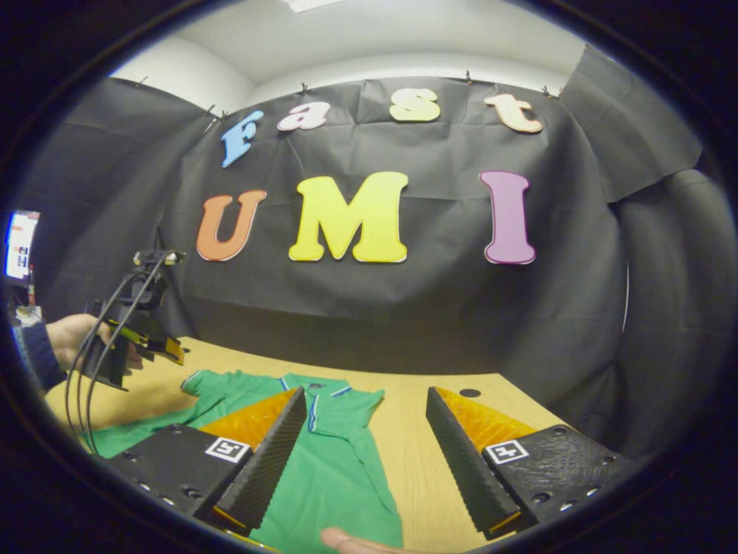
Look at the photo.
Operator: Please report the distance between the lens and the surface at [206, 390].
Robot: Around 39.2 centimetres
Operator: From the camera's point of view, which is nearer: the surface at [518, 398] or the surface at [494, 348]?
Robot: The surface at [518, 398]
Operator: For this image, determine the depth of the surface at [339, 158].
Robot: Around 75.6 centimetres
